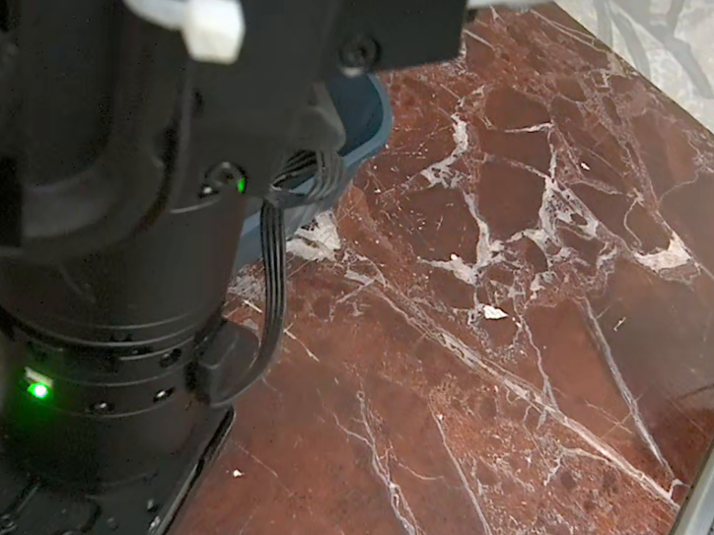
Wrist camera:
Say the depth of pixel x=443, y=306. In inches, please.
The range from the camera to pixel x=443, y=306 is 16.1in.
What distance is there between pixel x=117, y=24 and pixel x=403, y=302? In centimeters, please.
Straight-line distance, pixel x=117, y=24 to pixel x=403, y=302: 34.0cm.
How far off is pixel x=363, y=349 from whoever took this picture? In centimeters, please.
The estimated depth of pixel x=363, y=349 from the camera is 37.0cm.
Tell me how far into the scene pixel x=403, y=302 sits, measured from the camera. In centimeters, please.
The camera sees pixel x=403, y=302 at a depth of 40.0cm.
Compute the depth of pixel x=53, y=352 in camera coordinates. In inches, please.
From the viewpoint of this photo, pixel x=53, y=352 is 5.5in away.
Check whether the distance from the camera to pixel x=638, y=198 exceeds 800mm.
No.
